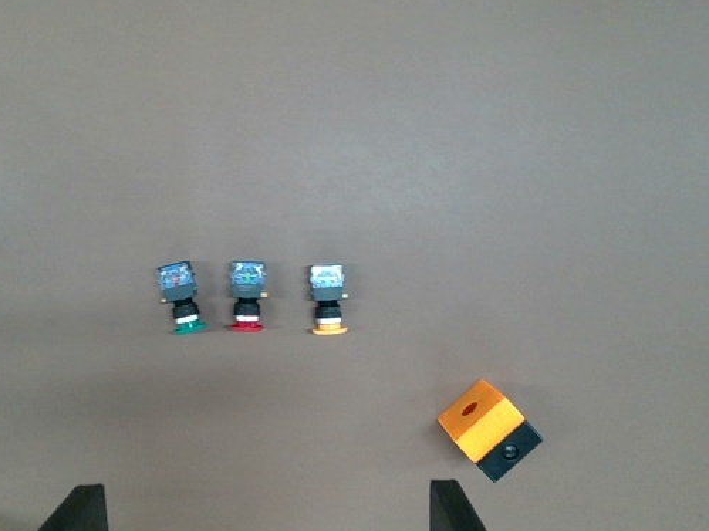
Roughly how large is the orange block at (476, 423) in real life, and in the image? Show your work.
Actual size ~ 7.0 cm
Endpoints: (455, 442), (505, 398)
Size in the image = sqrt((505 - 455)**2 + (442 - 398)**2) = 67 px
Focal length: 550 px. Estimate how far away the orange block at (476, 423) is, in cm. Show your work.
Distance = focal length * actual size / size in the image = 550 * 7.0 / 67 = 57.5 cm
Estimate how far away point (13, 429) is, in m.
0.65
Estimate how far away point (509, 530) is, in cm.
66.9
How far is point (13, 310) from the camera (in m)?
0.63
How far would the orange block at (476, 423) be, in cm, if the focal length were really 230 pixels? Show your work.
Distance = focal length * actual size / size in the image = 230 * 7.0 / 67 = 24.0 cm
